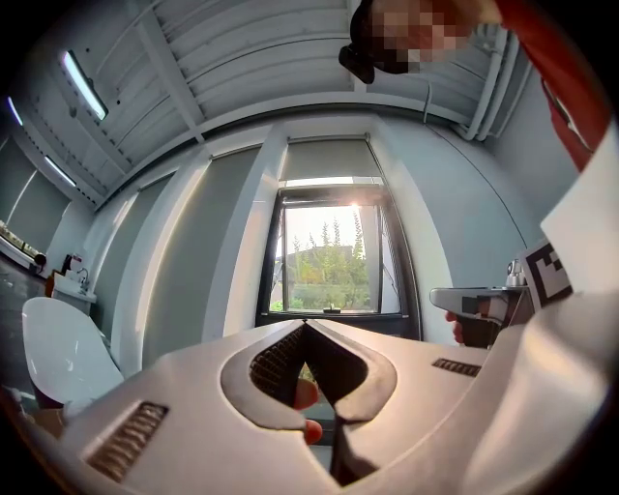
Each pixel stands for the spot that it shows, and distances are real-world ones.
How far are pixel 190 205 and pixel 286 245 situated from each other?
0.940 meters

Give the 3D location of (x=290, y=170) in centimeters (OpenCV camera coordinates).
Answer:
(-12.7, -58.3, 102.0)

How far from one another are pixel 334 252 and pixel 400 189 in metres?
0.573

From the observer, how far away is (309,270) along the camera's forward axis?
3.313 feet

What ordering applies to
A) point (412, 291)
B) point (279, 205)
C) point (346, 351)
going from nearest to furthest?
point (346, 351) → point (412, 291) → point (279, 205)

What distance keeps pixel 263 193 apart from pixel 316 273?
61.2 centimetres

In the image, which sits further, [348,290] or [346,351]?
[348,290]

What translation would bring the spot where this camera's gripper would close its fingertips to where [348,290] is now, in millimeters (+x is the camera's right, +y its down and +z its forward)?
(273, 238, 854)

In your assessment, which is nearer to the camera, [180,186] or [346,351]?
[346,351]

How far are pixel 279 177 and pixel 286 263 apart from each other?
62.6 centimetres

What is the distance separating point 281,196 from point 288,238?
0.297 meters

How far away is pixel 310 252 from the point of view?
1017 mm

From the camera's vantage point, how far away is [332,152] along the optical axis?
3.541ft

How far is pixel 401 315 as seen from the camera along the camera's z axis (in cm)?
57.7

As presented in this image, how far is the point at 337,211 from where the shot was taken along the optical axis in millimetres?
1021

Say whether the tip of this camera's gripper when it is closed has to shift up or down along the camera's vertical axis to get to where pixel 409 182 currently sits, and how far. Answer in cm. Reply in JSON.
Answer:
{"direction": "up", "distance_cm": 38.3}

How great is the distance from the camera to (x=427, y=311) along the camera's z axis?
0.475 meters

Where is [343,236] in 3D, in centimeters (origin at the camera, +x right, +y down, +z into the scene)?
(25.2, -8.2, 100.1)

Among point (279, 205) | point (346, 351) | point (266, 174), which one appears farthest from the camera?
point (279, 205)

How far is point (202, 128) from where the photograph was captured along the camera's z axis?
3.602 ft

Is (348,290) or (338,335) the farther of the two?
(348,290)

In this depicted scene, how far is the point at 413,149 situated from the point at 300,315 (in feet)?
3.899

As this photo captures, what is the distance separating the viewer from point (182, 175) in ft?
3.332

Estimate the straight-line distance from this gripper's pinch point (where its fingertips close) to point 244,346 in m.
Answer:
0.061

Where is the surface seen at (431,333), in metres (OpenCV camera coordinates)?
(0.490, 0.336, 0.427)

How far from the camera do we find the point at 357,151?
41.55 inches

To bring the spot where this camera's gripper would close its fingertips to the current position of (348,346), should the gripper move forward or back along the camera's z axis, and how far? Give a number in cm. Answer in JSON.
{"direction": "back", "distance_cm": 4.3}
